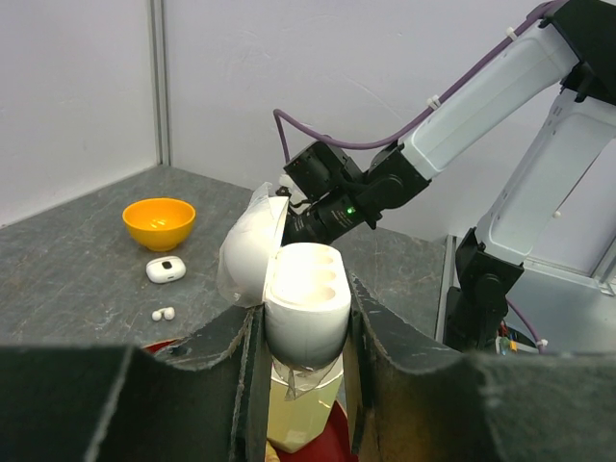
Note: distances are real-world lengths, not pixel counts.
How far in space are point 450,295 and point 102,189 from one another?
71.4 centimetres

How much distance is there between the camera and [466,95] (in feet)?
1.250

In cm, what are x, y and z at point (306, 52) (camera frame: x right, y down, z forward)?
(-1.4, -36.3, 75.5)

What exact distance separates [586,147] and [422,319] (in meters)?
0.309

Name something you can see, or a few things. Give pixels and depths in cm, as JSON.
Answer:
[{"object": "open white charging case", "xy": [306, 298], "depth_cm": 10.0}, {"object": "cream cup", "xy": [303, 414], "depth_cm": 31.5}, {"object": "orange bowl", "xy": [159, 221], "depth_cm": 64.7}]

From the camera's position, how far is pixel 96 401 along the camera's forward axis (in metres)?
0.031

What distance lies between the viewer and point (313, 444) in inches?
14.46

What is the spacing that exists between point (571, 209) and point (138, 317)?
2.521ft

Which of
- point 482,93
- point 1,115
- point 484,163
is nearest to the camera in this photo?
point 482,93

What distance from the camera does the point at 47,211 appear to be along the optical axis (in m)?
0.682

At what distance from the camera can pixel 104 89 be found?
76.4 cm

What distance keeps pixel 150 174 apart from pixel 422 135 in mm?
691

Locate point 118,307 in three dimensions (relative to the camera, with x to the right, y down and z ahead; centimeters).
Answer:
(-26.1, 10.0, 50.1)

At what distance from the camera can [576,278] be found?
72.7cm

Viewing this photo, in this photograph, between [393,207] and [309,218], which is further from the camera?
[309,218]

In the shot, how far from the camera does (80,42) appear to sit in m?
0.691

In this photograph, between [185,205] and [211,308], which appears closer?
[211,308]

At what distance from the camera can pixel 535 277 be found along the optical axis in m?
0.710
